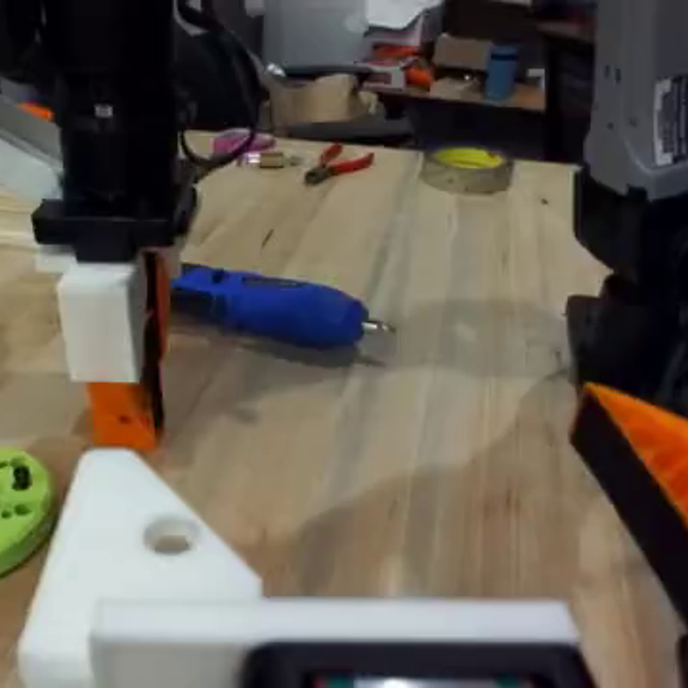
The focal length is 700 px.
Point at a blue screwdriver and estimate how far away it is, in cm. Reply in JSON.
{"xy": [302, 314], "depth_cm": 49.9}
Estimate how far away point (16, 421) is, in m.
0.450
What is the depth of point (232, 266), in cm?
64.0
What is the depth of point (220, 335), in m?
0.539
